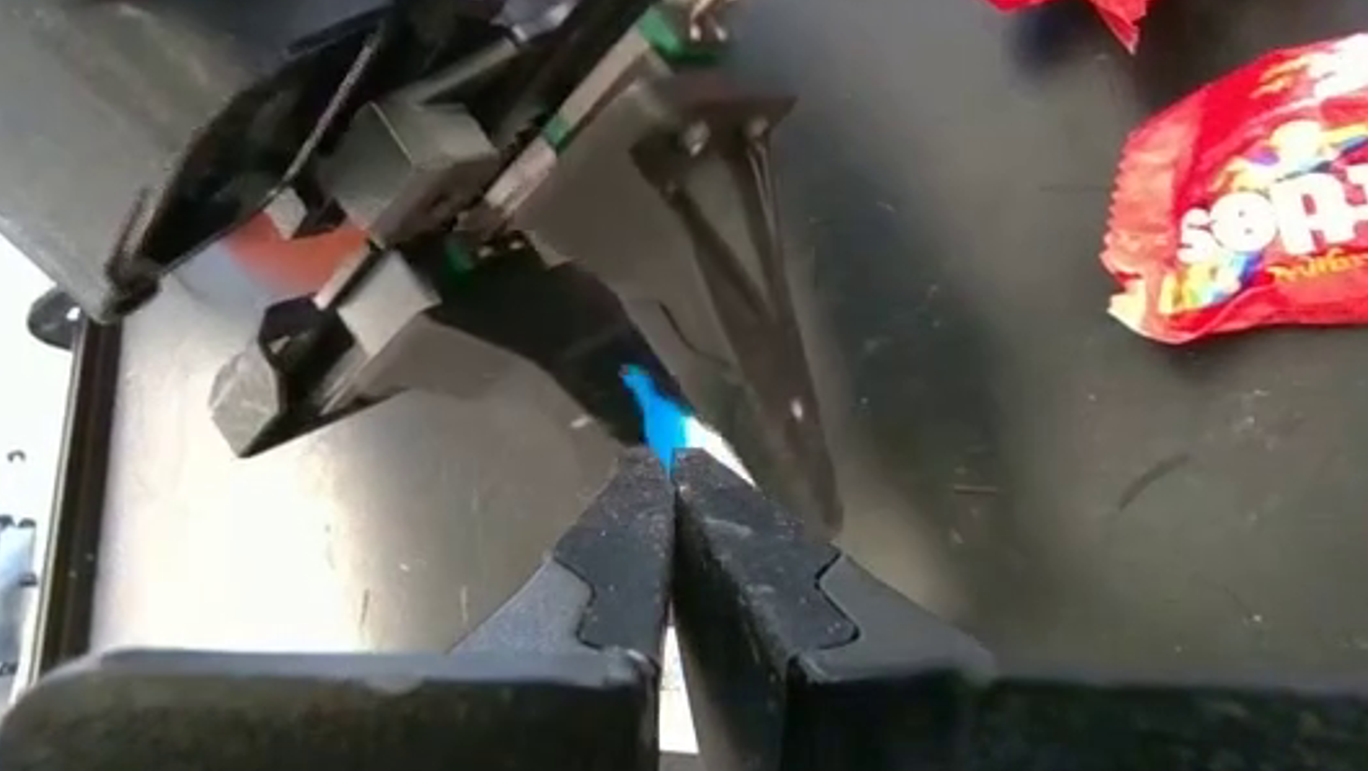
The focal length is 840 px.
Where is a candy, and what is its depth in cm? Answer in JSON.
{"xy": [1242, 249], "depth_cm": 14.9}
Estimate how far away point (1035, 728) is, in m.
0.034
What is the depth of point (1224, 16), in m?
0.179
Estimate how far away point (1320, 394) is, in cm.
15.3
